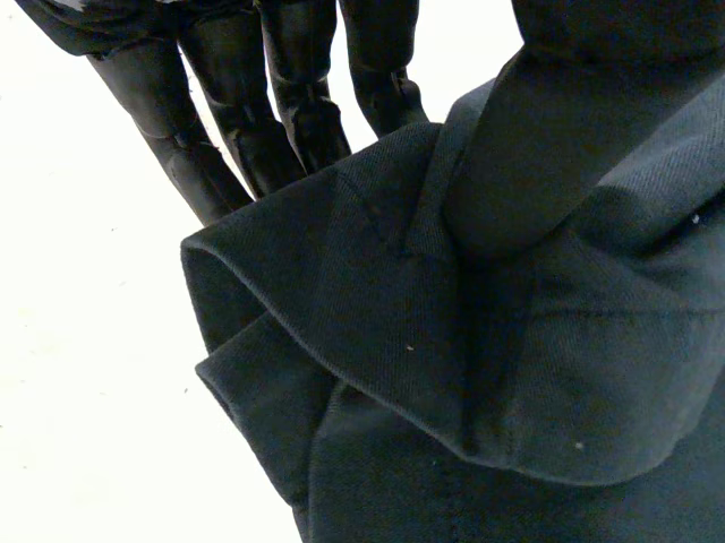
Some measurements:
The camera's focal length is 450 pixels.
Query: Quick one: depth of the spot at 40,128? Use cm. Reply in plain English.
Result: The spot at 40,128 has a depth from the camera of 49.9cm.
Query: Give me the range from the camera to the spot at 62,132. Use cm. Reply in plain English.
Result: The spot at 62,132 is at a depth of 50.9cm.
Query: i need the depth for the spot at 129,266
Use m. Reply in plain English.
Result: The distance between the lens and the spot at 129,266 is 0.555m.
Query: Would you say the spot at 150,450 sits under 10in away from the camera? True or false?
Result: false
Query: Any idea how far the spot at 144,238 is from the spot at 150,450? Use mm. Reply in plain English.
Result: distance from the spot at 144,238 to the spot at 150,450 is roughly 287mm
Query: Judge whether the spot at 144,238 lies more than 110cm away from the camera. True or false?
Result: false
